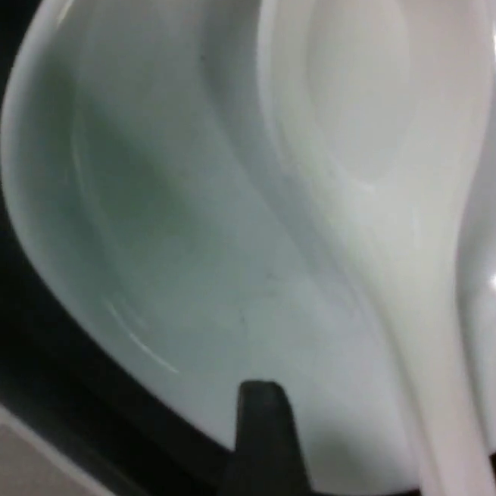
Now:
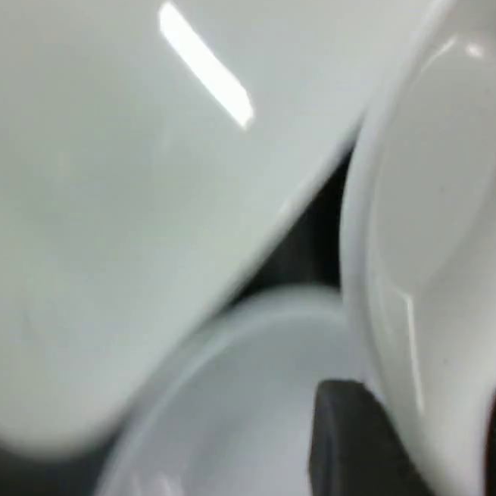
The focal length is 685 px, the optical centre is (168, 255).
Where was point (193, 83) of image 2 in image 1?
out of view
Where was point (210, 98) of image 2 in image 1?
out of view
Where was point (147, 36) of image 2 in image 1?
out of view
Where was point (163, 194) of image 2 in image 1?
out of view
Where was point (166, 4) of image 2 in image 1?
out of view
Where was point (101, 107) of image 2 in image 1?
out of view
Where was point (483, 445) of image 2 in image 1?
on the gripper
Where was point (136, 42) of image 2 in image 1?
out of view
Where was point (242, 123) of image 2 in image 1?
out of view
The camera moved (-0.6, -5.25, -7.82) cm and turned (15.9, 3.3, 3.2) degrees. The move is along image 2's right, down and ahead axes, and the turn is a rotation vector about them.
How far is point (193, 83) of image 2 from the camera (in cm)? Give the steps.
Same point in image 1: out of view, so can't triangulate
Depth ≈ 20.3 cm
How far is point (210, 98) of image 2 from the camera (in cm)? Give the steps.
Same point in image 1: out of view, so can't triangulate
Depth ≈ 20.4 cm
